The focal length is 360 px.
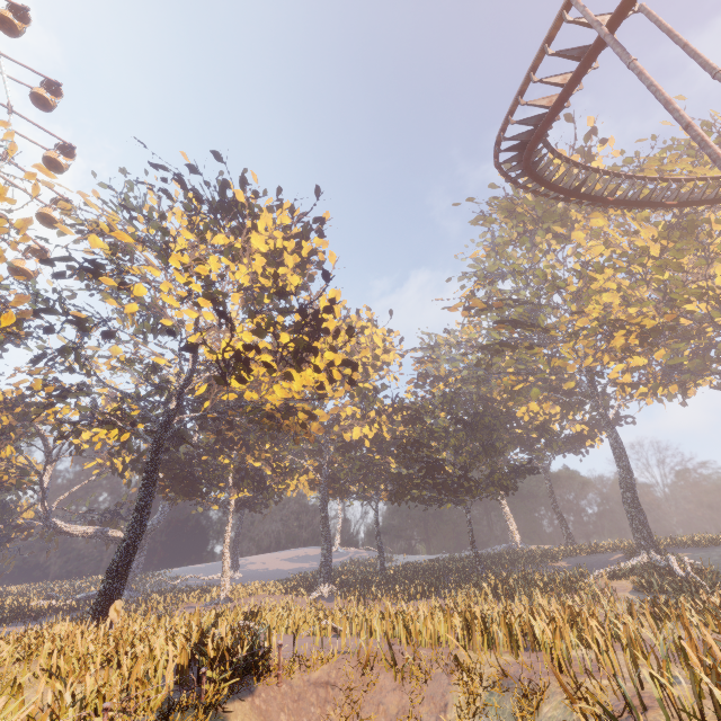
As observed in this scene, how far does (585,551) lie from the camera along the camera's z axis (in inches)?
1561

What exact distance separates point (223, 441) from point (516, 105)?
3695 centimetres

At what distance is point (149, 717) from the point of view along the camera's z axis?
8.22 metres

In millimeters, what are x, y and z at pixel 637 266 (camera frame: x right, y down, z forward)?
(23507, -7995, 30641)

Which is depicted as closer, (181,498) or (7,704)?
(7,704)

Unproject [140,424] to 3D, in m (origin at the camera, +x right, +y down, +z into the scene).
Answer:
(-16.78, 4.85, 27.47)

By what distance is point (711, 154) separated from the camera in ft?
20.1

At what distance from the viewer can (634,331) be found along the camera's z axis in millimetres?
27703

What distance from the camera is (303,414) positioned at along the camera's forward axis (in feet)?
92.4

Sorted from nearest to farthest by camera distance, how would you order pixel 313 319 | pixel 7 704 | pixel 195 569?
pixel 7 704 < pixel 313 319 < pixel 195 569

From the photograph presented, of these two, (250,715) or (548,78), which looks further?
(548,78)

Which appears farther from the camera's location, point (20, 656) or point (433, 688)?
point (20, 656)

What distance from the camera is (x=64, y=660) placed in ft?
36.7

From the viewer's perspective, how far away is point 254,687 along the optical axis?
9.59 meters

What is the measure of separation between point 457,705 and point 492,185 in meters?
41.9

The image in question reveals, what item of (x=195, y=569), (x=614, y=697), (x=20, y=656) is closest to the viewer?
(x=614, y=697)

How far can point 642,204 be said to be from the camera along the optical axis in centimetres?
2150

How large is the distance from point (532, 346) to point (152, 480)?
1193 inches

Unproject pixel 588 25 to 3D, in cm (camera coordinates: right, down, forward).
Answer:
(639, -939, 1010)

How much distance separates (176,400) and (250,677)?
1739 cm

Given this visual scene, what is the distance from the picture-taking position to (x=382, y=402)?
4281cm

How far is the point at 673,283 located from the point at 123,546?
137 ft

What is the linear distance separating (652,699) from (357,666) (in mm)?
7359
